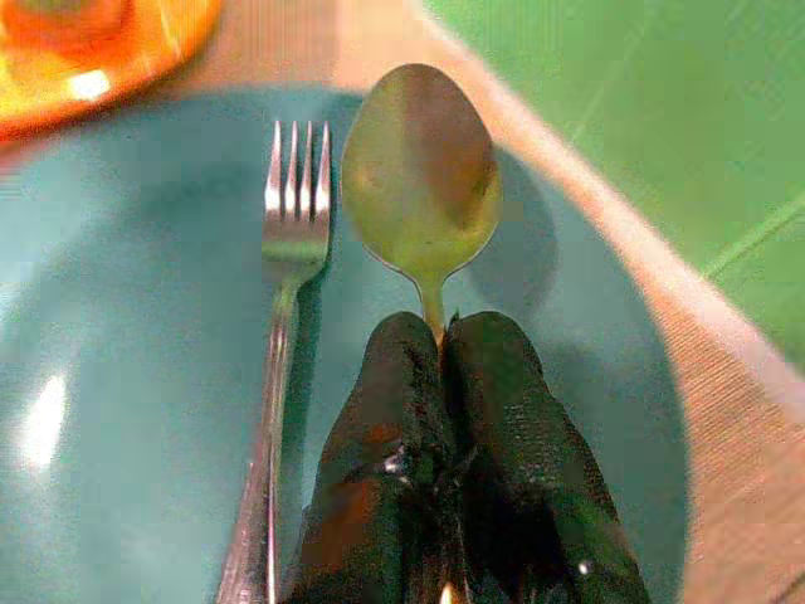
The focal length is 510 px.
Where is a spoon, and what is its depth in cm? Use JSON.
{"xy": [423, 175], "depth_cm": 12.1}
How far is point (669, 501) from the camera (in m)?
0.140
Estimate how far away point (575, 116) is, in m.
0.196
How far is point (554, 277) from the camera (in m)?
0.167
